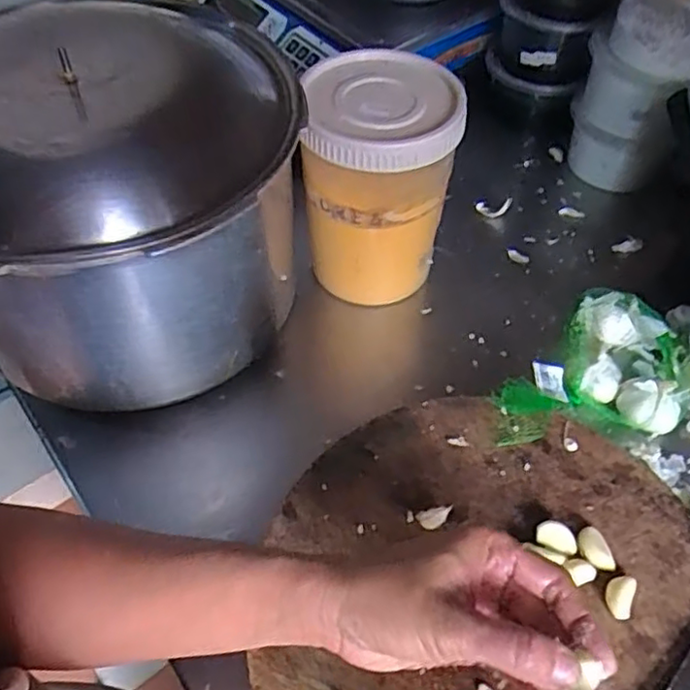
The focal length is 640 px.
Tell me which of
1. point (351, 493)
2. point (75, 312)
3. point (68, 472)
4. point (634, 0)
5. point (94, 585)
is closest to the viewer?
point (94, 585)

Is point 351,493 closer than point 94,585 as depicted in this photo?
No

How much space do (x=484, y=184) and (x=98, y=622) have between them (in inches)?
21.69

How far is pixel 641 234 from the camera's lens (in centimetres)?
61.7

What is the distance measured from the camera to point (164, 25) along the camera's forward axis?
1.478 feet

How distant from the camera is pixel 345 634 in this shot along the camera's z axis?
0.279m

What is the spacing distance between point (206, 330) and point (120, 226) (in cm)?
10.0

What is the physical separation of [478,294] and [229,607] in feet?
1.189

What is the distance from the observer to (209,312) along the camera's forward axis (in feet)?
1.389

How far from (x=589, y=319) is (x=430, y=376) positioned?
134 millimetres

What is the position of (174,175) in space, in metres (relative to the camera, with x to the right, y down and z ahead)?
(-0.099, -0.099, 0.377)

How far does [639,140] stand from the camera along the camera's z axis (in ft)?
2.009

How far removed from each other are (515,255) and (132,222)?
367 millimetres

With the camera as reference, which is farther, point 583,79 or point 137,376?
point 583,79

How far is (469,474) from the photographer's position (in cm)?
43.8

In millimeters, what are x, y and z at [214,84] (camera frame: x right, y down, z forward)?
(-87, -175, 436)

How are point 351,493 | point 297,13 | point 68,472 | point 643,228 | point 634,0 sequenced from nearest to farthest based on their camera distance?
point 351,493
point 68,472
point 634,0
point 643,228
point 297,13

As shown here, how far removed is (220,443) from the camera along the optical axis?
1.632 feet

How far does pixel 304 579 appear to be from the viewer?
0.924 feet

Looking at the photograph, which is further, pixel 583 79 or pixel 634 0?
pixel 583 79

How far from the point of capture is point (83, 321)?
38.9 centimetres

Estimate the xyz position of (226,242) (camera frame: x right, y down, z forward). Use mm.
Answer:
(-71, -62, 390)

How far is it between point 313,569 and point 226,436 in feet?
0.754
